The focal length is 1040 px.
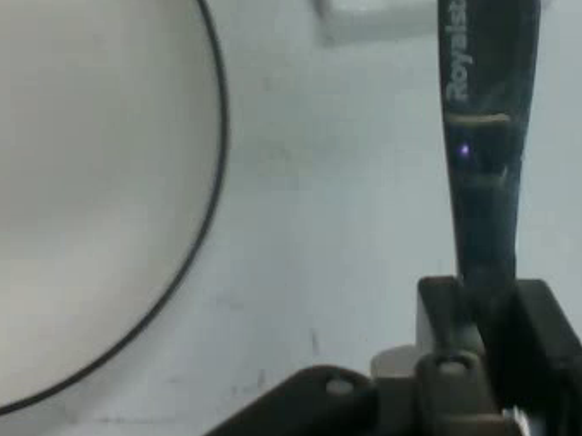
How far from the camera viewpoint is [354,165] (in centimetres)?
32.5

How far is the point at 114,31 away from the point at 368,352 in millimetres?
128

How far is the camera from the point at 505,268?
17.6 cm

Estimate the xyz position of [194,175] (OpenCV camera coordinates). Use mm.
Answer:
(-30, -13, 323)

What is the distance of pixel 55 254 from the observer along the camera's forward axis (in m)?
0.33

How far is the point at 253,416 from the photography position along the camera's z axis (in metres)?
0.13

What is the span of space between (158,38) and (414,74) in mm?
81

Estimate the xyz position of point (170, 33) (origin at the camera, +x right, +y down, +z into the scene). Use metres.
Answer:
(-0.038, -0.058, 0.322)

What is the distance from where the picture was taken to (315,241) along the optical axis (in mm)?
326

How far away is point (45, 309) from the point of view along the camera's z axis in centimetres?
32.3

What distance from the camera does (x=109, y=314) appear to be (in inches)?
12.59

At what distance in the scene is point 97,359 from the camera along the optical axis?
1.028 feet

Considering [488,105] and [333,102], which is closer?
[488,105]

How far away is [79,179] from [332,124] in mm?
81

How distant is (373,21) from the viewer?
315mm

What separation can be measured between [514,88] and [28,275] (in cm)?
19.9

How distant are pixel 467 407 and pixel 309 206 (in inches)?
8.01

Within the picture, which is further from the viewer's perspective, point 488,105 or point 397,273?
point 397,273

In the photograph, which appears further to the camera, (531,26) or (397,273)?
(397,273)

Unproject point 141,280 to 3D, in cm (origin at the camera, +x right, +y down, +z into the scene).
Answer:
(-4.6, 1.9, 32.2)

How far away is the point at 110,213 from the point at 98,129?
0.087ft
